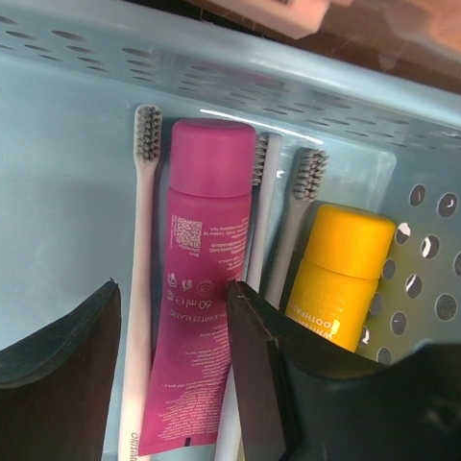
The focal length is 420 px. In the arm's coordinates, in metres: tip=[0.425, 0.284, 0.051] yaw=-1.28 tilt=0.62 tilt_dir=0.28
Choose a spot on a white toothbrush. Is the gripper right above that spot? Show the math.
White toothbrush: at (149, 112)
Spot straight below the gripper: (157, 277)
Error right in the image: about -0.003 m
Error up in the image: about 0.059 m
Image right, in the arm's axes = (cos(yaw), sin(yaw)) = (cos(-1.28), sin(-1.28)) = (0.287, -0.958)
Image up, in the arm's axes = (-sin(yaw), cos(yaw)) = (0.958, 0.287)
Move = error right * image right + error up * image up = -0.003 * (0.287, -0.958) + 0.059 * (0.958, 0.287) = (0.056, 0.020) m
Target = tip + move = (0.425, 0.284) + (0.056, 0.020) = (0.481, 0.304) m
Distance to move = sqrt(0.056^2 + 0.020^2) = 0.059 m
Lined up (within 0.02 m)? 0.059 >= 0.02, so no
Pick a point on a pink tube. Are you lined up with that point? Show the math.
Pink tube: at (213, 143)
Spot straight below the gripper: (157, 277)
Error right in the image: about 0.019 m
Error up in the image: about 0.050 m
Image right, in the arm's axes = (cos(yaw), sin(yaw)) = (cos(-1.28), sin(-1.28)) = (0.287, -0.958)
Image up, in the arm's axes = (-sin(yaw), cos(yaw)) = (0.958, 0.287)
Move = error right * image right + error up * image up = 0.019 * (0.287, -0.958) + 0.050 * (0.958, 0.287) = (0.053, -0.004) m
Target = tip + move = (0.425, 0.284) + (0.053, -0.004) = (0.478, 0.280) m
Distance to move = sqrt(0.053^2 + (-0.004)^2) = 0.053 m
Lined up (within 0.02 m)? 0.053 >= 0.02, so no
